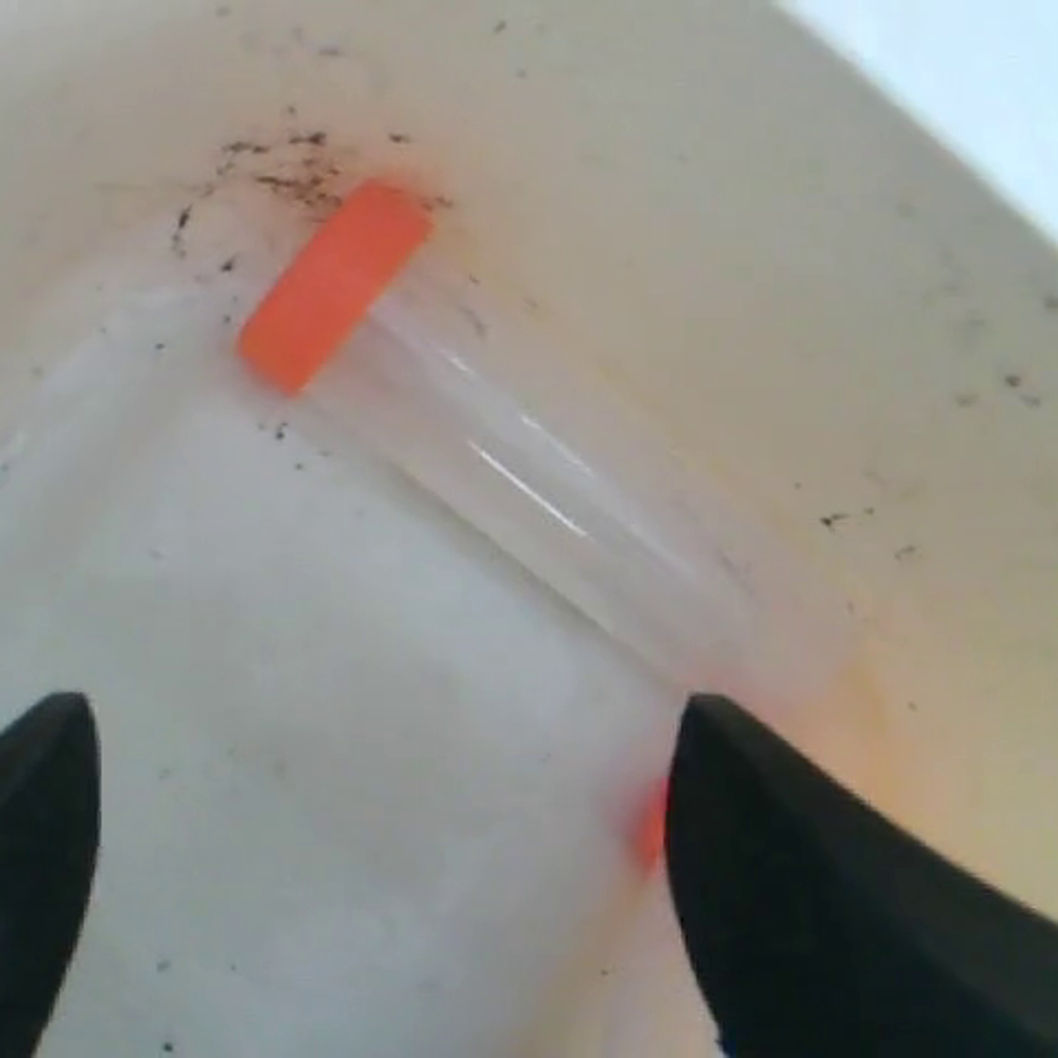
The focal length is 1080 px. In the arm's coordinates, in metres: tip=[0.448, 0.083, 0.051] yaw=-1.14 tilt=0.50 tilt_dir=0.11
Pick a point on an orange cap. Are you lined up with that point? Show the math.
Orange cap: pixel (364, 243)
Going straight down, the gripper lands at: (332, 721)
Offset right in the picture: about 0.002 m
Offset up in the picture: about 0.074 m
Picture right, in the arm's axes = (cos(yaw), sin(yaw)) = (cos(-1.14), sin(-1.14)) = (0.418, -0.909)
Picture up, in the arm's axes = (-sin(yaw), cos(yaw)) = (0.909, 0.418)
Move = offset right * picture right + offset up * picture up = 0.002 * (0.418, -0.909) + 0.074 * (0.909, 0.418) = (0.068, 0.029) m
New position = tip + move = (0.448, 0.083) + (0.068, 0.029) = (0.516, 0.112) m
Length of the move = sqrt(0.068^2 + 0.029^2) = 0.074 m
Lined up (within 0.02 m)? 0.074 >= 0.02, so no
